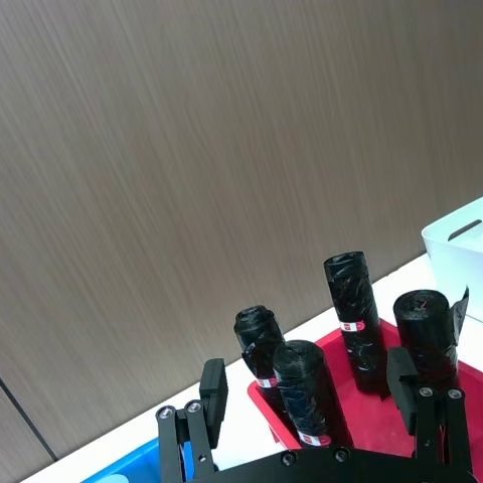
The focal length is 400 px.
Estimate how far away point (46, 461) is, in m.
0.509
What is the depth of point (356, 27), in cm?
59.4
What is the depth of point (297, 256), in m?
0.624
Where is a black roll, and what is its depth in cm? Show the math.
Pixel: (305, 382)
Edges: (285, 404), (334, 388)
Size in pixels = sqrt((334 - 285)**2 + (404 - 388)**2) = 52 px
Physical size ~ 4.0 cm
Distance from the camera = focal length * physical size / size in pixels = 400 * 4.0 / 52 = 30.8 cm
